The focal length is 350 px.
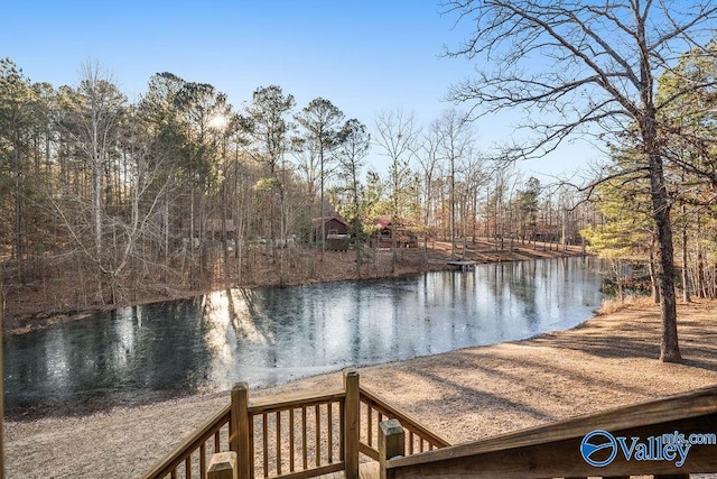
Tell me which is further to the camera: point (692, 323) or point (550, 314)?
point (550, 314)

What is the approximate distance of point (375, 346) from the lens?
10992 mm

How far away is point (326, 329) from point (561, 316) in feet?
30.6

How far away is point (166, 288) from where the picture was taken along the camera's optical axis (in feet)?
59.1

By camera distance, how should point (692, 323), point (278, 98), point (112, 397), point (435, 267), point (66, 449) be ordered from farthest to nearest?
point (435, 267) > point (278, 98) > point (692, 323) > point (112, 397) > point (66, 449)

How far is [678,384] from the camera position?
5.93m

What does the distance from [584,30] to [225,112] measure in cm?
2124

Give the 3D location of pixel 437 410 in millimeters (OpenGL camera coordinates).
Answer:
(1259, -2714, -5648)

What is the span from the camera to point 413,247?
35469mm

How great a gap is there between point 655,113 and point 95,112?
1840 cm

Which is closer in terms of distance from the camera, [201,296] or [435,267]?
[201,296]

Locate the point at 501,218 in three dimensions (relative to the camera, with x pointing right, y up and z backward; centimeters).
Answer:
(1643, 245, -4075)

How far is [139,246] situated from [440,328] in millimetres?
16015

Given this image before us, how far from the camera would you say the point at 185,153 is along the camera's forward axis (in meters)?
20.5

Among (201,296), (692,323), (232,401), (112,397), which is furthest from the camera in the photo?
(201,296)

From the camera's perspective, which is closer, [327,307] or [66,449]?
[66,449]

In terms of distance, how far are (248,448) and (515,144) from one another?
5538 mm

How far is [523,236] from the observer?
4281 centimetres

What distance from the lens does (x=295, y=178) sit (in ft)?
99.7

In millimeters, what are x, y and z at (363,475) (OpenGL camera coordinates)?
(43, -2023, -3047)

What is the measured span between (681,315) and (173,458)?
14.5 m

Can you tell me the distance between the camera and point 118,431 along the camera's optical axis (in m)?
5.53

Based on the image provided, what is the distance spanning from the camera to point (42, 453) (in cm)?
493
